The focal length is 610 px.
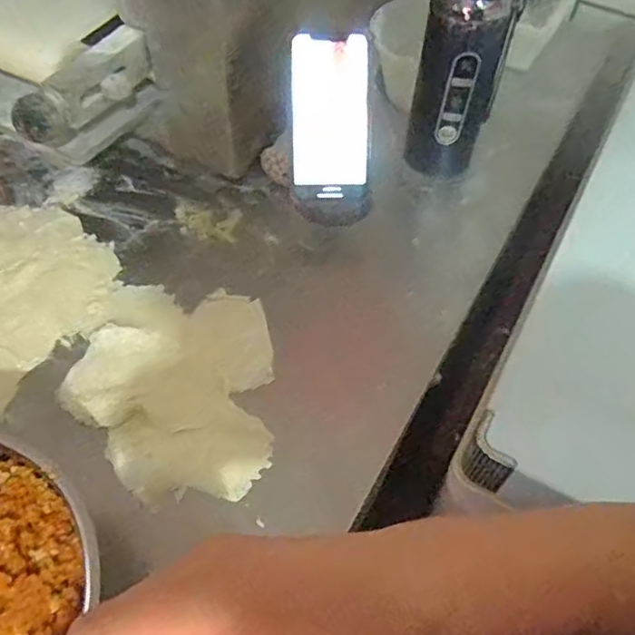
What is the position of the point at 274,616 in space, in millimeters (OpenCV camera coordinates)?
(-14, 96, 195)

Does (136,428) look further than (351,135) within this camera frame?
No

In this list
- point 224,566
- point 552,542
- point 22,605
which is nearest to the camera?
point 224,566

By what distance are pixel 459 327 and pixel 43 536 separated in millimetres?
360

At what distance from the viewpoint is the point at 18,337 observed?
51.9cm

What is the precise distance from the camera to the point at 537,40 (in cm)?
75.1

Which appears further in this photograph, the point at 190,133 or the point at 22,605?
the point at 190,133

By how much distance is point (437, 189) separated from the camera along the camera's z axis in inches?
25.44

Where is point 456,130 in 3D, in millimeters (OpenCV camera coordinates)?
(140, -188, 608)

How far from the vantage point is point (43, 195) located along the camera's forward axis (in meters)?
0.623

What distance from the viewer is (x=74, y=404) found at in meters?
0.481

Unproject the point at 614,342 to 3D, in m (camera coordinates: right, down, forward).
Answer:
(0.220, 0.019, 0.450)

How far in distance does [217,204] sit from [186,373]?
0.703 feet

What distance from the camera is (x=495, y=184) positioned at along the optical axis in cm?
64.7

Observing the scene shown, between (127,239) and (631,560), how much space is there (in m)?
0.493

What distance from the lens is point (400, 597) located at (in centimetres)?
21.6

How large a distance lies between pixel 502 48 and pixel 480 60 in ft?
0.069

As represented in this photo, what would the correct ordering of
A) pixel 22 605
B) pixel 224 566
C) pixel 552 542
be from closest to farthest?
pixel 224 566 → pixel 552 542 → pixel 22 605

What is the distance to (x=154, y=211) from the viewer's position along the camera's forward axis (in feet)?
2.015

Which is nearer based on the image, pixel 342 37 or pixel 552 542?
pixel 552 542

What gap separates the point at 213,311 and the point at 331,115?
0.206 m

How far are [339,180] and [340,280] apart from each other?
9.3cm

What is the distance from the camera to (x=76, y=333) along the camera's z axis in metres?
0.523
